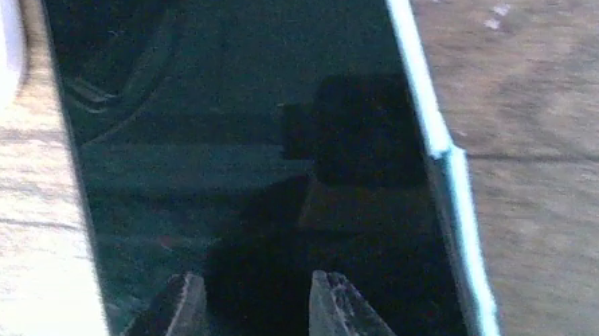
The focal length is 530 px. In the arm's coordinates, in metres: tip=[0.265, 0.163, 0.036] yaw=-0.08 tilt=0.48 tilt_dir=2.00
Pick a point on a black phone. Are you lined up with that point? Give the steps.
Black phone: at (259, 136)
Where the gripper would land: (276, 279)
Offset right in the picture ~ -0.004 m
Offset up in the picture ~ 0.030 m
Picture right, in the arm's axes = (cos(yaw), sin(yaw)) = (cos(-0.08), sin(-0.08)) = (0.997, -0.080)
Picture up, in the arm's axes = (-sin(yaw), cos(yaw)) = (0.080, 0.997)
Move = offset right * picture right + offset up * picture up = -0.004 * (0.997, -0.080) + 0.030 * (0.080, 0.997) = (-0.002, 0.030) m
Goal = tip + move = (0.265, 0.163) + (-0.002, 0.030) = (0.263, 0.193) m
Length of the move = sqrt((-0.002)**2 + 0.030**2) = 0.030 m
Lined up (within 0.02 m)? 0.030 >= 0.02, so no
